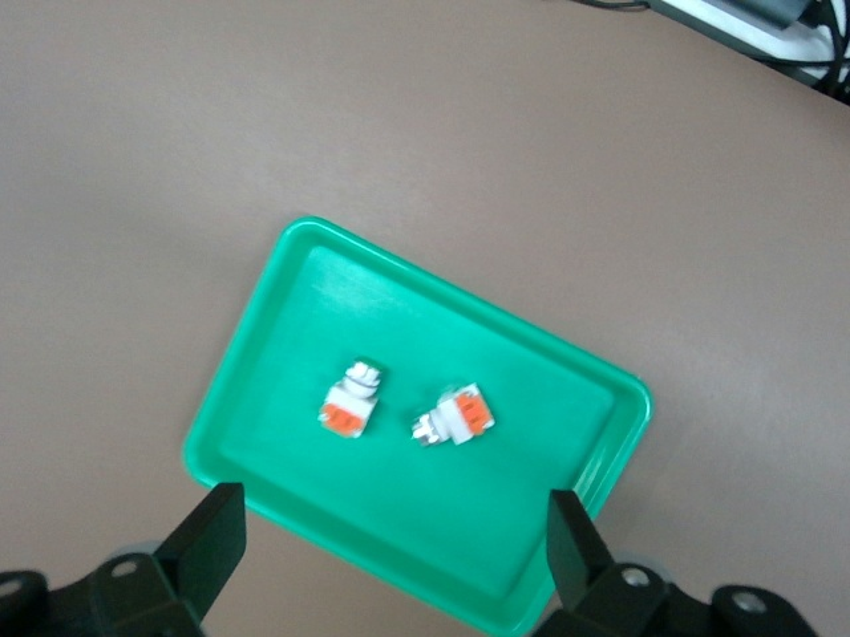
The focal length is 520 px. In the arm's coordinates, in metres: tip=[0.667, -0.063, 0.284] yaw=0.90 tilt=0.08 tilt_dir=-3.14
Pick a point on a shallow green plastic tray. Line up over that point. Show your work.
Shallow green plastic tray: pixel (444, 520)
Spot straight below the gripper: (434, 387)
Error right in the picture ≈ 0.006 m
Error up in the picture ≈ -0.122 m
Picture right, in the arm's axes = (cos(yaw), sin(yaw)) = (cos(0.90), sin(0.90)) = (0.622, 0.783)
Picture up, in the arm's axes = (-sin(yaw), cos(yaw)) = (-0.783, 0.622)
Move = error right * picture right + error up * picture up = 0.006 * (0.622, 0.783) + (-0.122) * (-0.783, 0.622) = (0.099, -0.071) m
Goal = tip + move = (0.667, -0.063) + (0.099, -0.071) = (0.766, -0.134) m
Length of the move = sqrt(0.099^2 + (-0.071)^2) = 0.122 m
Lined up before the move (within 0.02 m)? 0.122 >= 0.02, so no
